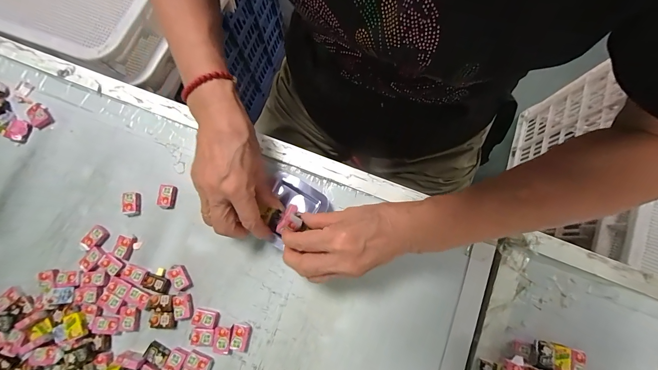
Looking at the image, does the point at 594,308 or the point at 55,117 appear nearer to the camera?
the point at 594,308

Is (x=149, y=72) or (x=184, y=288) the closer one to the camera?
(x=184, y=288)

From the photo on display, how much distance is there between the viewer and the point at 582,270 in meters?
0.322

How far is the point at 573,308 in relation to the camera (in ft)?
1.029

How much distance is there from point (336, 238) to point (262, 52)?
97.5cm

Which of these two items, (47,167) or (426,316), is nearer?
(426,316)

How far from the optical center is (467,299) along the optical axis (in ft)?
1.026

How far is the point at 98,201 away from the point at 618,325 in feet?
2.038

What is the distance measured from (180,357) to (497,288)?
35.6 centimetres

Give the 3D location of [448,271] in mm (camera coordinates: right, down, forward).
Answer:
(137, 99, 321)

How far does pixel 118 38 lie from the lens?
0.457 metres

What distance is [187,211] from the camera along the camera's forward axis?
33.9cm

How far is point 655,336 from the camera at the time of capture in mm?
307

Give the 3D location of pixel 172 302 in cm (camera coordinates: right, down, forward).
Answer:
(-17.5, 13.0, 31.1)

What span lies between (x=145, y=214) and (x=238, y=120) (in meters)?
0.189

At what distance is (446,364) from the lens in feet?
0.984

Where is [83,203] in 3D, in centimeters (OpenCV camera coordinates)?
(-30.5, 2.3, 34.7)

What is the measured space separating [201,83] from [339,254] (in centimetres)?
19.6

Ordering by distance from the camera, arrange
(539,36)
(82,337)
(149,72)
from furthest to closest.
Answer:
1. (149,72)
2. (82,337)
3. (539,36)

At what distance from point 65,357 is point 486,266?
0.467m

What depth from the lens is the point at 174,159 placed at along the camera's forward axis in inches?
13.85

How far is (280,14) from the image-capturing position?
102.4cm

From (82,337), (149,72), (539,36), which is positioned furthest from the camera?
(149,72)
